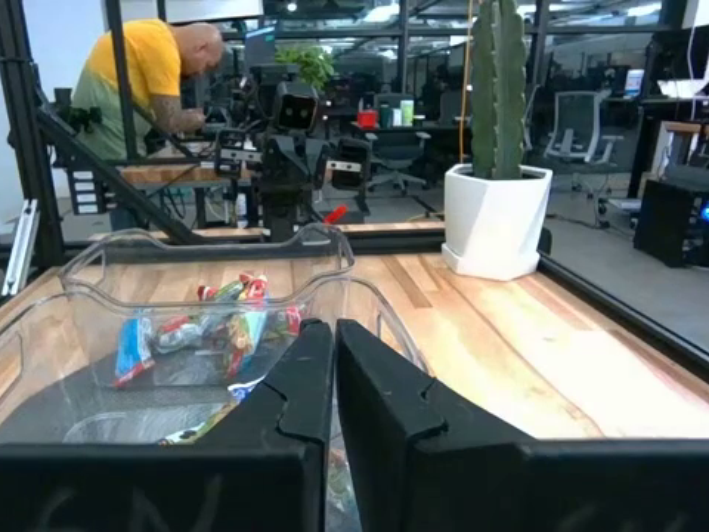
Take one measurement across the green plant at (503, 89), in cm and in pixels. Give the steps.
Actual span ≈ 6.0 cm
Edge pixels: (473, 89), (523, 89)
Apparent span = 523 - 473 = 50 px
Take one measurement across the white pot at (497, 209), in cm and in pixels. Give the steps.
Actual span ≈ 13.3 cm
Edge pixels: (494, 278), (498, 180)
Apparent span = sqrt((498 - 494)^2 + (278 - 180)^2) = 98 px
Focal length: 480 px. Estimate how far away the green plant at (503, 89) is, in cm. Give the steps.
Depth = focal length * actual span / apparent span = 480 * 6.0 / 50 = 57.6 cm
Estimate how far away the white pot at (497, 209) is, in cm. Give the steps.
Depth = focal length * actual span / apparent span = 480 * 13.3 / 98 = 65.1 cm
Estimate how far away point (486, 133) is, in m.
0.631
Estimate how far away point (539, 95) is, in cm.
475.3
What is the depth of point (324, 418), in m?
0.064
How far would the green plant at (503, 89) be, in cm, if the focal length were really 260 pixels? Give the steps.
Depth = focal length * actual span / apparent span = 260 * 6.0 / 50 = 31.2 cm
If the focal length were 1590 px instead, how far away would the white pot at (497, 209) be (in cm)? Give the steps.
Depth = focal length * actual span / apparent span = 1590 * 13.3 / 98 = 215.8 cm
